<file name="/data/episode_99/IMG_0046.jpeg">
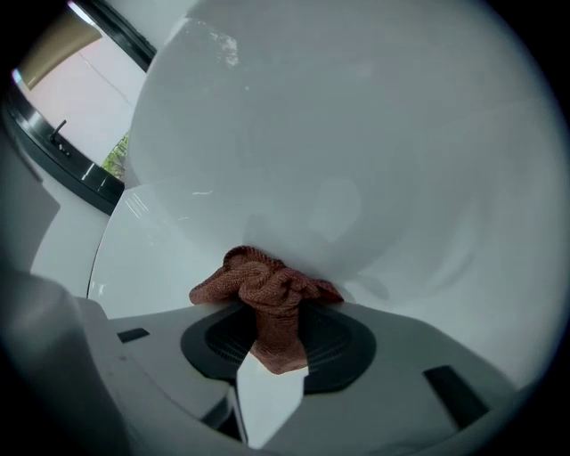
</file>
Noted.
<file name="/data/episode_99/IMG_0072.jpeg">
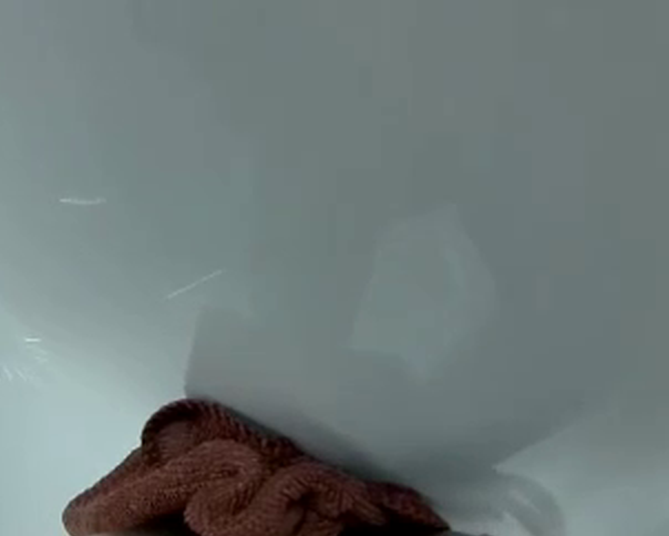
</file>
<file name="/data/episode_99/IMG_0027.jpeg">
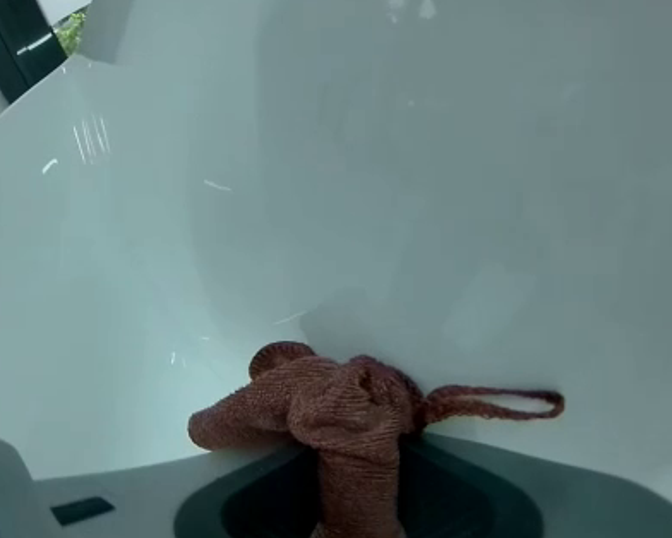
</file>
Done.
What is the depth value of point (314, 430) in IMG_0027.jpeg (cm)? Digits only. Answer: 7.9
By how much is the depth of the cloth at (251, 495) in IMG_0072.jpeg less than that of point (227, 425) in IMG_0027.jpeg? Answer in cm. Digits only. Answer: 2.6
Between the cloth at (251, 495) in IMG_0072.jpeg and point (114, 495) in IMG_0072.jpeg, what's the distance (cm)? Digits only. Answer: 4.4
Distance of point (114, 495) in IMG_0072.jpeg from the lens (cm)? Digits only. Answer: 6.9
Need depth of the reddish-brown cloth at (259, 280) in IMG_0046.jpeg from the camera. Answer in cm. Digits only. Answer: 8.8
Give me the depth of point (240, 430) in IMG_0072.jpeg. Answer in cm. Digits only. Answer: 8.7
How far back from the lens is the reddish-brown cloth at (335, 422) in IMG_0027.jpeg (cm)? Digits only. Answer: 7.9
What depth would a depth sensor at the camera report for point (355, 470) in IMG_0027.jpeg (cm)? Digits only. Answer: 7.2
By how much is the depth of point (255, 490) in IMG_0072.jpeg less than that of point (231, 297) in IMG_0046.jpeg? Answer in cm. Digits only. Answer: 2.1
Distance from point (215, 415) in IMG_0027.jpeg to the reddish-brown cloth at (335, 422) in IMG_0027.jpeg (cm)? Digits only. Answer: 5.9
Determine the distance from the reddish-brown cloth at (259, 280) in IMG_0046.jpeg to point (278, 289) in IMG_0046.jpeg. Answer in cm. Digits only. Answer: 1.5
